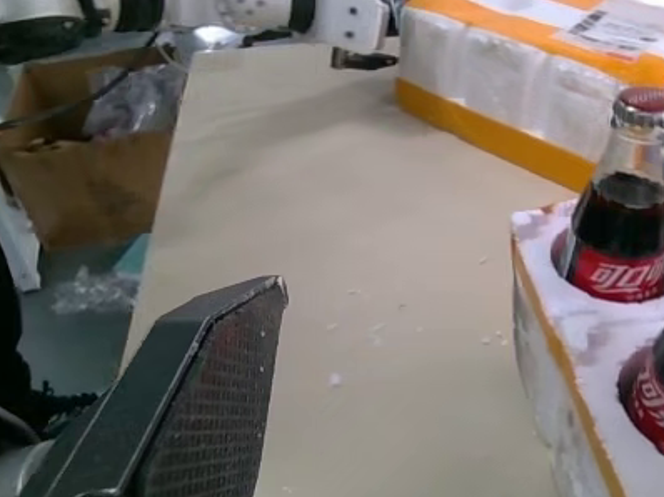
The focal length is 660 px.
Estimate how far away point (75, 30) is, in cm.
43.0
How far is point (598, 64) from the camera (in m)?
0.497
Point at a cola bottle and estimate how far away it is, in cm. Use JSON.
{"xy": [609, 256], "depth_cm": 29.9}
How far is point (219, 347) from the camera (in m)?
0.075
